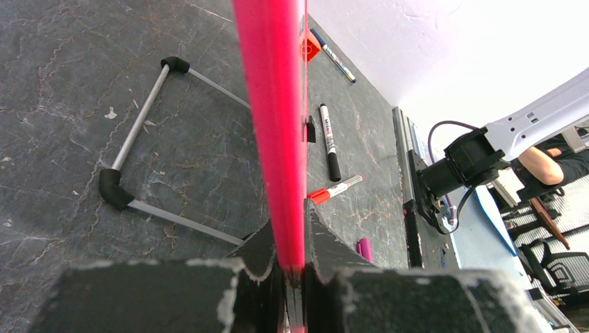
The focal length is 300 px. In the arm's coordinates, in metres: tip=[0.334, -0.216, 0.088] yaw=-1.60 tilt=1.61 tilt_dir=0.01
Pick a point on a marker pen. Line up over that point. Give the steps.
Marker pen: at (321, 194)
Going straight down, the gripper lands at: (213, 264)
Error right in the image: about 0.104 m
Error up in the image: about 0.108 m
Image right, in the arm's axes = (cos(yaw), sin(yaw)) = (cos(-1.60), sin(-1.60)) = (-0.029, -1.000)
Image up, in the arm's axes = (-sin(yaw), cos(yaw)) = (1.000, -0.029)
Move = error right * image right + error up * image up = 0.104 * (-0.029, -1.000) + 0.108 * (1.000, -0.029) = (0.105, -0.107) m
New position = tip + move = (0.334, -0.216) + (0.105, -0.107) = (0.439, -0.323) m
Length of the move = sqrt(0.105^2 + (-0.107)^2) = 0.150 m
Lined up to begin with (within 0.02 m)? 0.150 >= 0.02, so no
